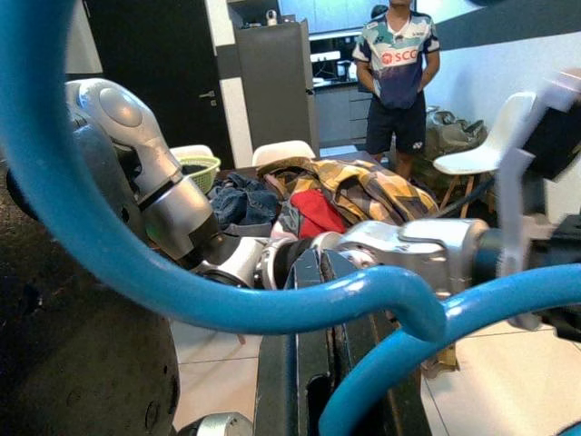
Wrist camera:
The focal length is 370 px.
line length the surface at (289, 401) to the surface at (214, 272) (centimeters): 29
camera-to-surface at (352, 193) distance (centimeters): 83
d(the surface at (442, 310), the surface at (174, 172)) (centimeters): 31
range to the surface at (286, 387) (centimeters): 6
